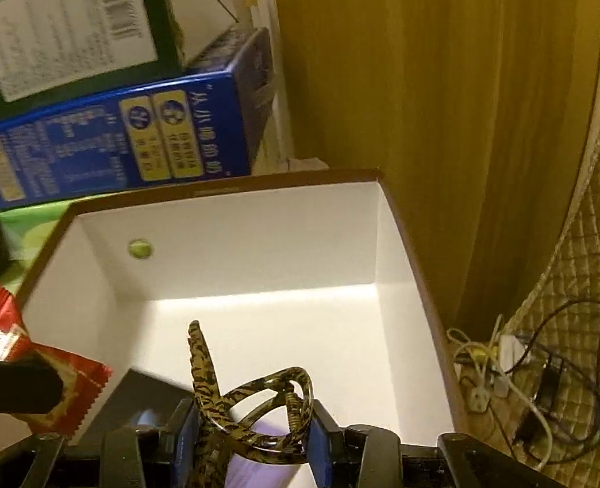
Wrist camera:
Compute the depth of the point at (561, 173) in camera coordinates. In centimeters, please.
The depth is 63.9 cm.

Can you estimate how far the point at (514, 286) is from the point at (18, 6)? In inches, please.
It comes to 34.4 in.

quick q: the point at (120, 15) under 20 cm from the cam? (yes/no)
no

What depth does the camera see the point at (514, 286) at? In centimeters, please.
It's about 78.0 cm away.

